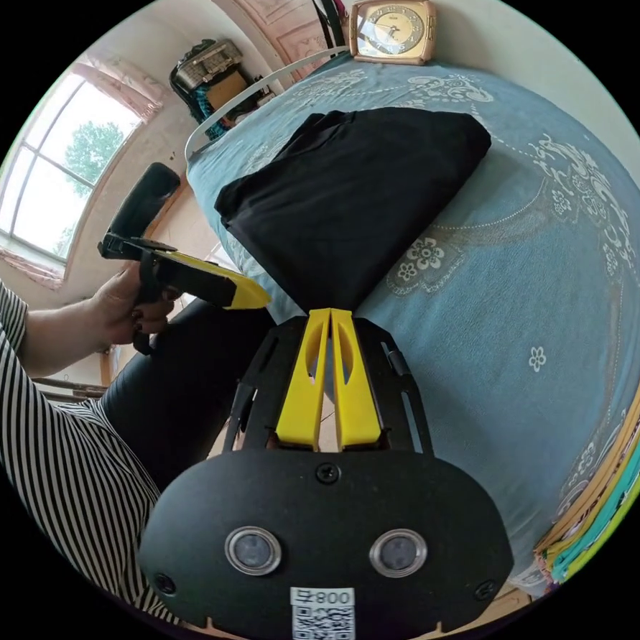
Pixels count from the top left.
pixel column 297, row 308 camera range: 23.8cm
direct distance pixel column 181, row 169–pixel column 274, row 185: 291.8cm
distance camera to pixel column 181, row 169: 184.2cm
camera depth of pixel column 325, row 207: 24.5cm
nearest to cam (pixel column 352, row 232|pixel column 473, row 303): Pixel column 473, row 303
